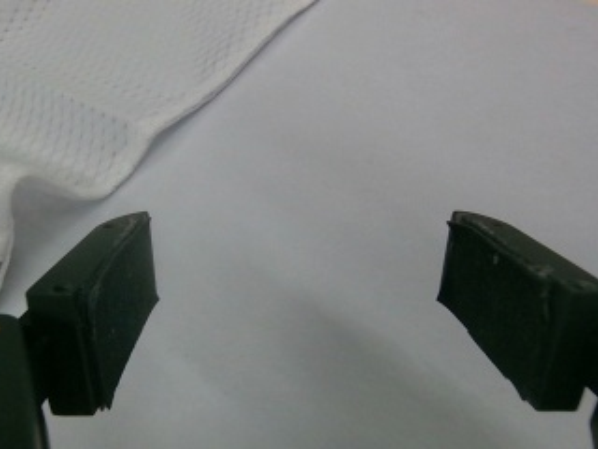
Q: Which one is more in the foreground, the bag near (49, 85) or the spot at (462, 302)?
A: the spot at (462, 302)
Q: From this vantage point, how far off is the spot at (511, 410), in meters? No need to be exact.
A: 0.12 meters
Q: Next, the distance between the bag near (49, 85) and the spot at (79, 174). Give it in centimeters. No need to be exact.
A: 7 centimeters
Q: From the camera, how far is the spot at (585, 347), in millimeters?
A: 70 millimeters
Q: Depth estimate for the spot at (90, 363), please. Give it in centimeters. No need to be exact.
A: 7 centimeters
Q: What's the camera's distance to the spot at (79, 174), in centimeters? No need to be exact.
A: 17 centimeters
